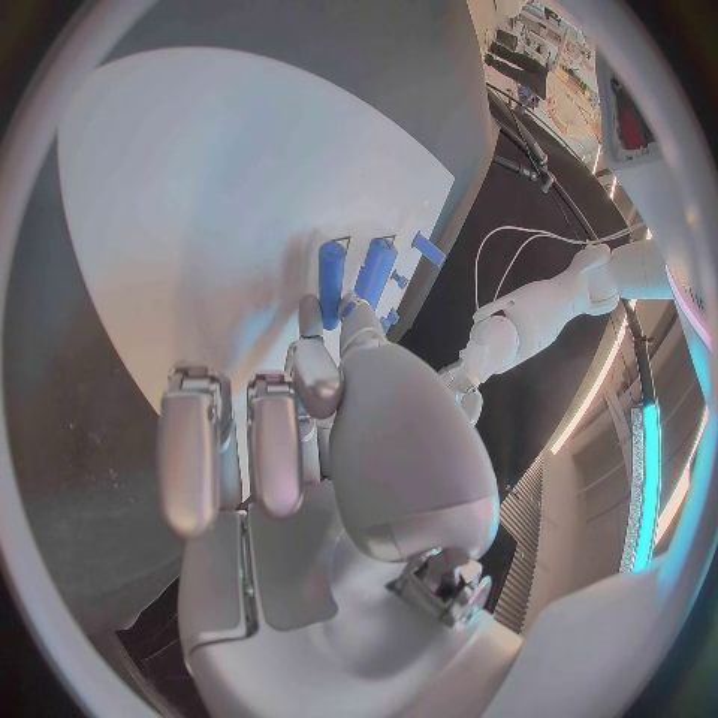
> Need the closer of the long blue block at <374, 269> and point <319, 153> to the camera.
Point <319, 153>.
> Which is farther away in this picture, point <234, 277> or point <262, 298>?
Point <262, 298>.
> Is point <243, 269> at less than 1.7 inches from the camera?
No.
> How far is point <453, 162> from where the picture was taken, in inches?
Around 8.4 inches.
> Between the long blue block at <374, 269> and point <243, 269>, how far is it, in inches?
Around 3.7 inches.
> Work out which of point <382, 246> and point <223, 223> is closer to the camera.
Point <223, 223>.
